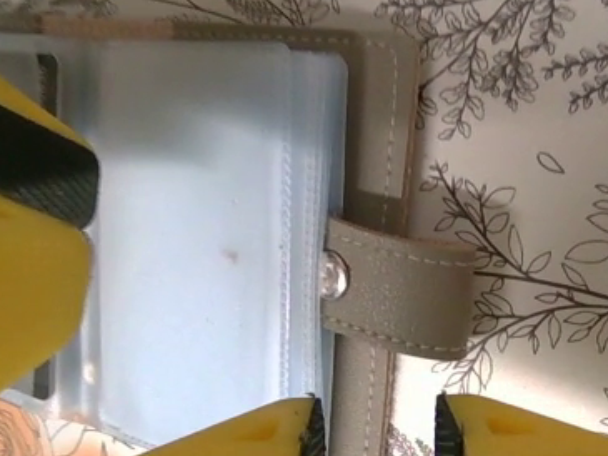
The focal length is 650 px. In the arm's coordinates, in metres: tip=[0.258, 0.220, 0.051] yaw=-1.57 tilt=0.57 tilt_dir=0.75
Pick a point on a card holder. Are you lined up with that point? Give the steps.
Card holder: at (398, 298)
Spot straight below the gripper: (440, 366)
Error right in the image ≈ -0.007 m
Error up in the image ≈ 0.013 m
Image right, in the arm's axes = (cos(yaw), sin(yaw)) = (cos(-1.57), sin(-1.57)) = (0.001, -1.000)
Image up, in the arm's axes = (-sin(yaw), cos(yaw)) = (1.000, 0.001)
Move = error right · image right + error up · image up = -0.007 · (0.001, -1.000) + 0.013 · (1.000, 0.001) = (0.013, 0.007) m
New position = tip + move = (0.258, 0.220) + (0.013, 0.007) = (0.271, 0.227) m
Distance to move = √(0.013² + 0.007²) = 0.015 m
Lined up (within 0.02 m)? 0.015 < 0.02, so yes
